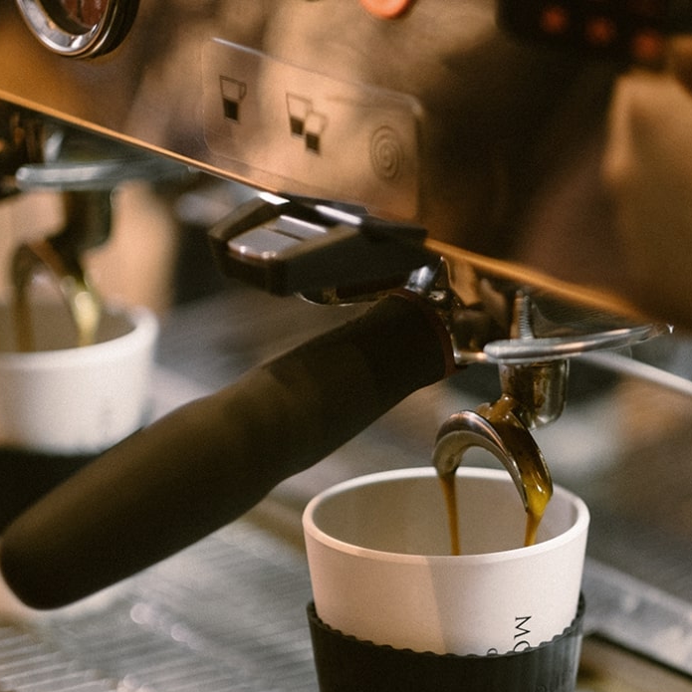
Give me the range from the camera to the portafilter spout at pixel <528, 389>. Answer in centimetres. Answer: approx. 64.2 centimetres
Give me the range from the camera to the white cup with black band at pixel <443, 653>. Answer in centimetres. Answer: approx. 65.2 centimetres
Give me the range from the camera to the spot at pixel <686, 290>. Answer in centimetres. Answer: approx. 51.7 centimetres
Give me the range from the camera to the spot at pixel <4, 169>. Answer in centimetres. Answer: approx. 79.3 centimetres
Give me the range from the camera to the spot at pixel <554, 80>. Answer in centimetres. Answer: approx. 53.0 centimetres
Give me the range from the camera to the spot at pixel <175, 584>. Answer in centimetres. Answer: approx. 84.4 centimetres
